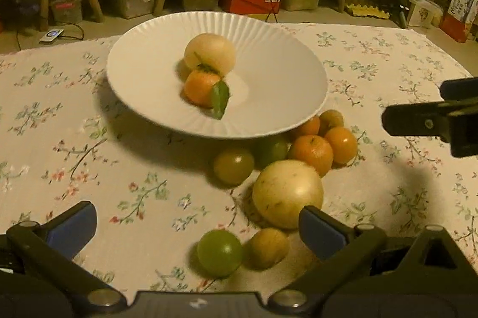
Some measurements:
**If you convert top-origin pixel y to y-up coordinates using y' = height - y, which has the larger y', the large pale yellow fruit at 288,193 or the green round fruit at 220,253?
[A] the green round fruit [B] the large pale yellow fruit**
B

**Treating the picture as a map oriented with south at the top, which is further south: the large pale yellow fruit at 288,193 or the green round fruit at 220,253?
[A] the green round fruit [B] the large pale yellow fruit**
B

